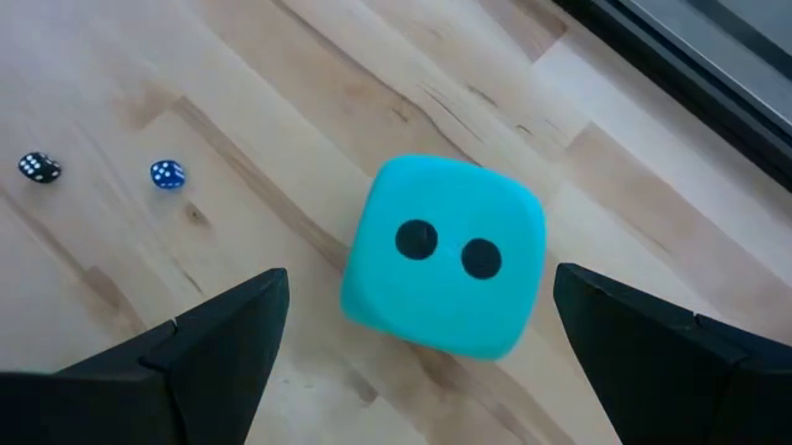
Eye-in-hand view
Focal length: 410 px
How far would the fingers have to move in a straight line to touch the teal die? ~0.06 meters
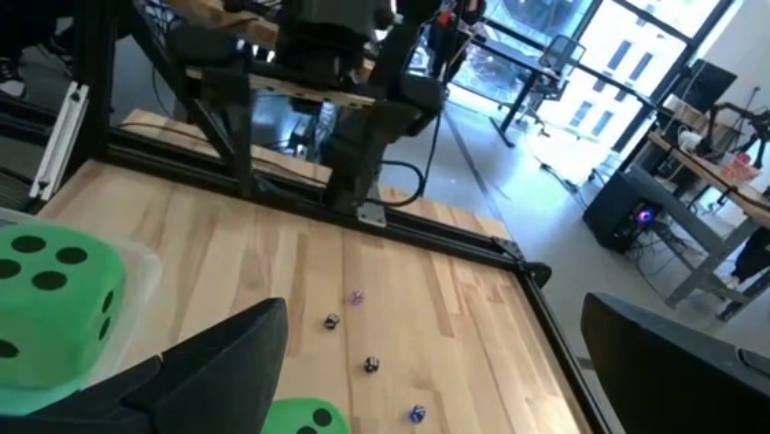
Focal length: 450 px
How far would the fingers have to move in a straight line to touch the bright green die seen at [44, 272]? ~0.29 meters
